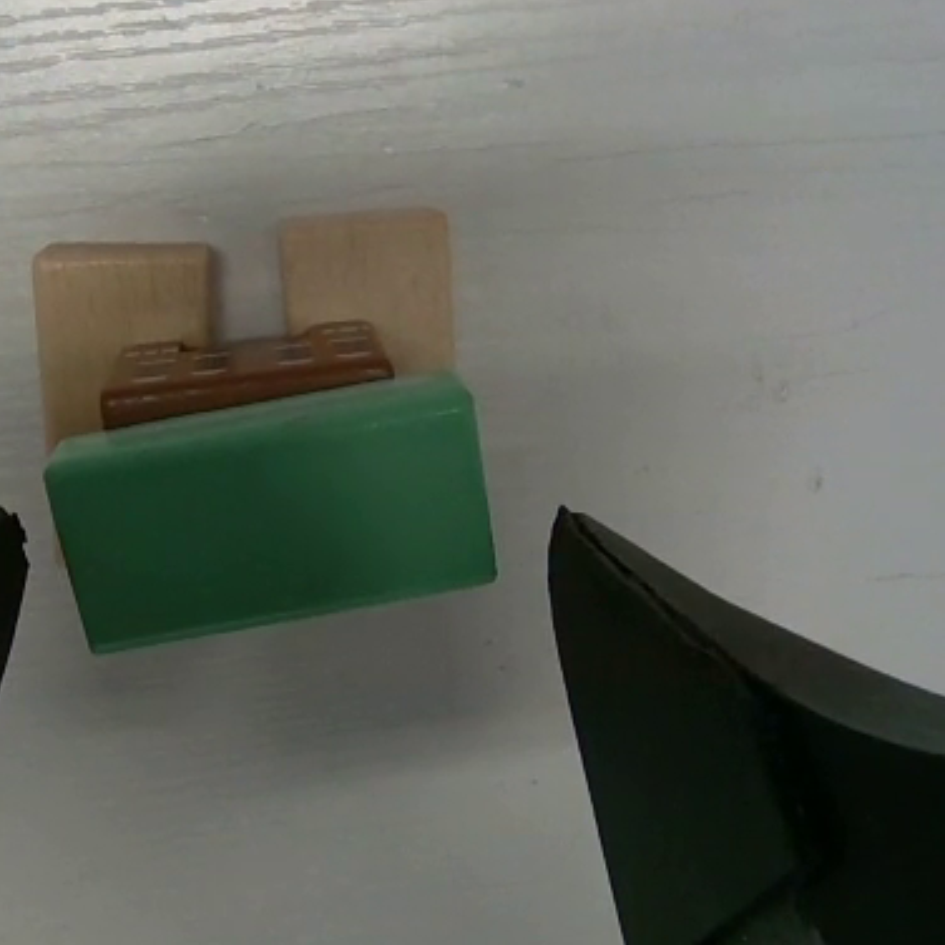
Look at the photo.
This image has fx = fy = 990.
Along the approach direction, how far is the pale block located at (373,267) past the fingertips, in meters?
around 0.049 m

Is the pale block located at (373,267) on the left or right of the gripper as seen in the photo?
right

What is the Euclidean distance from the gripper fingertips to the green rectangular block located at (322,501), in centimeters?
around 1.6 cm

